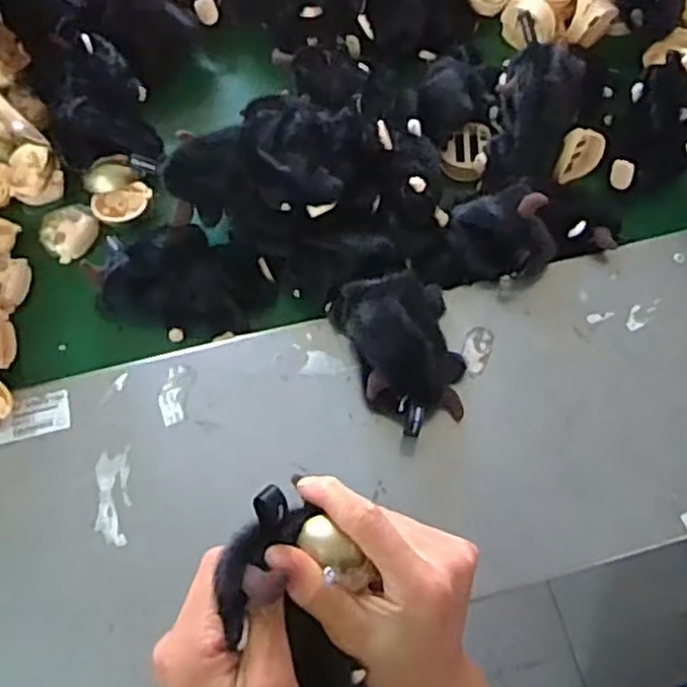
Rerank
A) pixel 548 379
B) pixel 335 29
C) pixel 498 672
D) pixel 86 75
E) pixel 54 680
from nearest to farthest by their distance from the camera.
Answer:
pixel 54 680, pixel 548 379, pixel 86 75, pixel 335 29, pixel 498 672

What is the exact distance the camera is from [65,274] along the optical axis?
638 mm

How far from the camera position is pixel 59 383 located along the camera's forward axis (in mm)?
572

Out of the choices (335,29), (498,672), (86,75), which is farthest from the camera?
(498,672)

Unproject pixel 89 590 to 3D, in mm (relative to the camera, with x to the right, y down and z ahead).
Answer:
(-174, 170, 515)

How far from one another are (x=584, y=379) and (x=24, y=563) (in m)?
0.438

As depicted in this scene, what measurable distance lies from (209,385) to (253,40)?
37.3cm

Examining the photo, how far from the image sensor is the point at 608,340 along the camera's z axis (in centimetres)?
58.0

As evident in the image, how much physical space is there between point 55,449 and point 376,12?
48.0 cm

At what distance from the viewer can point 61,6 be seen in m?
0.639

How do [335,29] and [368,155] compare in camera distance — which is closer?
[368,155]

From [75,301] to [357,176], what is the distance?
0.265 meters

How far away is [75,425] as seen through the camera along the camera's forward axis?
1.834 ft

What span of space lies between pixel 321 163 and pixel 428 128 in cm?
12.1

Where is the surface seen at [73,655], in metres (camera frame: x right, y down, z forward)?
(-0.180, 0.208, 0.502)

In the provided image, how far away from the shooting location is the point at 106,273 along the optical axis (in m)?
0.596

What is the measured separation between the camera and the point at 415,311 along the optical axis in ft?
1.808

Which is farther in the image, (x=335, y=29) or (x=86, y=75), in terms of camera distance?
(x=335, y=29)

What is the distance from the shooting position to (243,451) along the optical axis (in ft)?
1.804

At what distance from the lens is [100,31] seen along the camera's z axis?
657 mm

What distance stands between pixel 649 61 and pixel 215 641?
66.5 centimetres

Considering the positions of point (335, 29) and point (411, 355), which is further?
point (335, 29)

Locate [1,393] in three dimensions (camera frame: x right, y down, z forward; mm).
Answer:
(-256, 37, 557)
